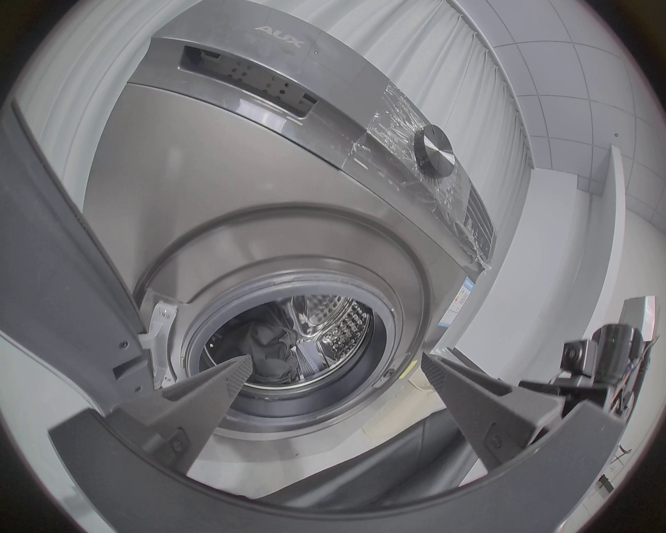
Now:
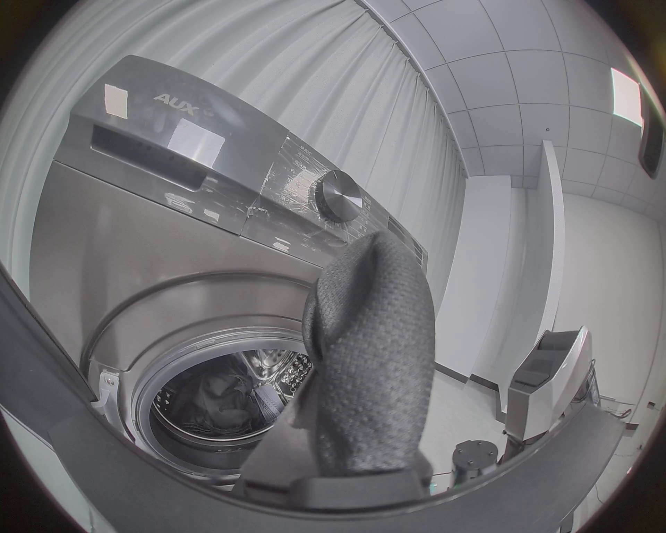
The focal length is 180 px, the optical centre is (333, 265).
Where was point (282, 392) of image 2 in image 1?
[322, 351]
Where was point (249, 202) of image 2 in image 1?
[355, 138]
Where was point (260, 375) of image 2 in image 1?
[304, 332]
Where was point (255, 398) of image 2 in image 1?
[295, 353]
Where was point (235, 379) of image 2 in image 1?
[282, 331]
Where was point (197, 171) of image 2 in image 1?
[304, 99]
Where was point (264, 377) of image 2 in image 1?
[308, 334]
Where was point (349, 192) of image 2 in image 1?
[444, 149]
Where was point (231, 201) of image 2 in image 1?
[337, 134]
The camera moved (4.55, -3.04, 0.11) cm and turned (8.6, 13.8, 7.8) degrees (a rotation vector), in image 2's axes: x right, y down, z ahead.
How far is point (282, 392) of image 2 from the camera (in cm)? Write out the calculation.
Same point in image 1: (322, 351)
Lens distortion: too large to triangulate
Depth ≈ 49.7 cm
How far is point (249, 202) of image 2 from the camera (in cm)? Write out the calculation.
Same point in image 1: (355, 138)
Lens distortion: too large to triangulate
Depth ≈ 14.5 cm
